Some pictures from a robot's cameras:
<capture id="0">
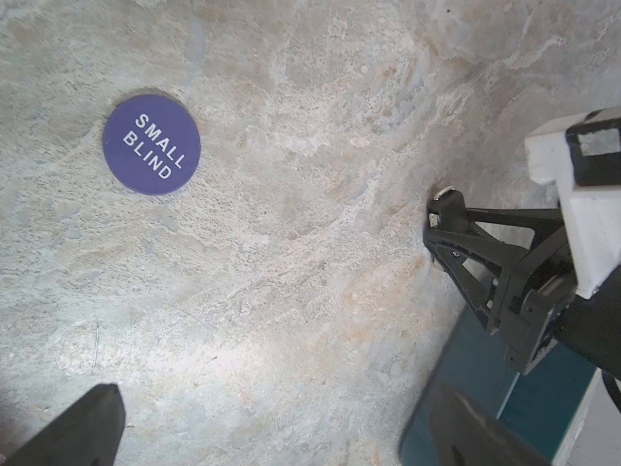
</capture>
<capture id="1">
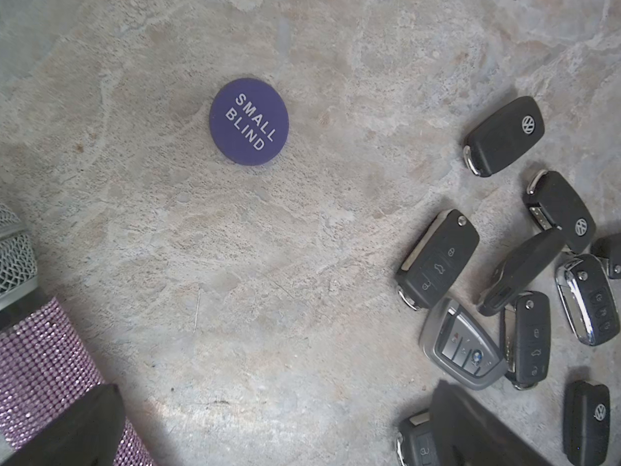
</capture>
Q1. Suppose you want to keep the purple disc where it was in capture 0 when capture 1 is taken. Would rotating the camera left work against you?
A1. yes

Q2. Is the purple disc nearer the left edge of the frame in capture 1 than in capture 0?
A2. no

